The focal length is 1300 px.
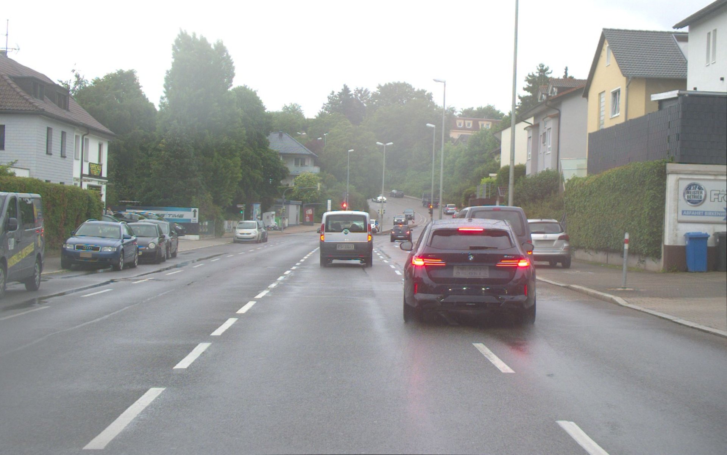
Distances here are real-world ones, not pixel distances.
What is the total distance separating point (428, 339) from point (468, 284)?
91cm

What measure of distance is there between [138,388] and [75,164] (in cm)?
6356

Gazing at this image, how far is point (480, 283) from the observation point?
1749 centimetres

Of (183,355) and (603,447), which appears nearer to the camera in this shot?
(603,447)

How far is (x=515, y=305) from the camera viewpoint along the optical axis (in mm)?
17446

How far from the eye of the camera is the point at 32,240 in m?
24.4

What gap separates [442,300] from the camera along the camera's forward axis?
1758 centimetres

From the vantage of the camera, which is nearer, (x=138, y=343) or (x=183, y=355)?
(x=183, y=355)

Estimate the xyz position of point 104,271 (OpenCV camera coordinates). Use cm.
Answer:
(-745, 141, 3768)

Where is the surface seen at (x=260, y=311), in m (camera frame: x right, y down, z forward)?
(-1.64, 1.44, 21.24)

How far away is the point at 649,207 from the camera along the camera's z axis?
3736 centimetres

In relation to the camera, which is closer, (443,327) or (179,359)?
(179,359)

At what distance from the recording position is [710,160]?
35486mm

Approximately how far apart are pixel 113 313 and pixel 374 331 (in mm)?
5134

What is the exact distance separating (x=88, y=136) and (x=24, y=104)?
10661 mm

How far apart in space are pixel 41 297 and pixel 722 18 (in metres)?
32.9

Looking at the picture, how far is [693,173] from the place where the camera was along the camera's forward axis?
116ft

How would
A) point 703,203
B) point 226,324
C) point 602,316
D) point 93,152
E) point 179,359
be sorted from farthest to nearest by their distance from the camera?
point 93,152, point 703,203, point 602,316, point 226,324, point 179,359

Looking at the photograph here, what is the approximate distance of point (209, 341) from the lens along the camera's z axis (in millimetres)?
15787

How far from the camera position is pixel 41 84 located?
230ft

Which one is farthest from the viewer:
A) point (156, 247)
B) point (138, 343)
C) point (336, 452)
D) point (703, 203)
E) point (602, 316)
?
point (156, 247)

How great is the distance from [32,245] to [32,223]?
0.41 meters

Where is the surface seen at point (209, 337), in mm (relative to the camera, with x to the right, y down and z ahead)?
(-1919, 1440, 16408)
